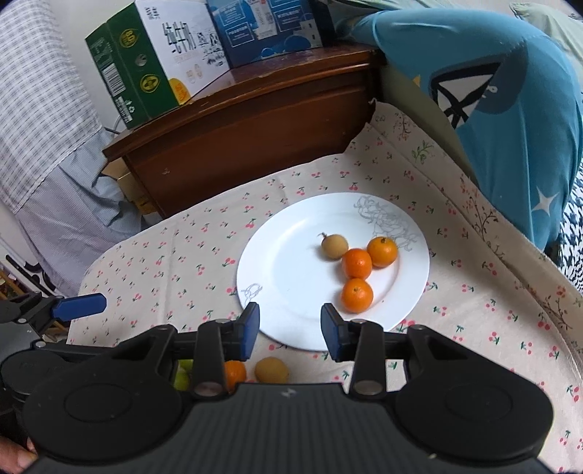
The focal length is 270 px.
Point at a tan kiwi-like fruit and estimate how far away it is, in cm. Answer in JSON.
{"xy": [333, 245], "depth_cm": 27.5}
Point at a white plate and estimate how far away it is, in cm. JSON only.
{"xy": [291, 284], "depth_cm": 28.1}
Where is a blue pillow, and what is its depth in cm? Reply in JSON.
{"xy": [503, 109], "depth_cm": 12.9}
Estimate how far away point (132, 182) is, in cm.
58.0
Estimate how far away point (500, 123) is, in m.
0.138
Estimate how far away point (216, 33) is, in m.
0.483
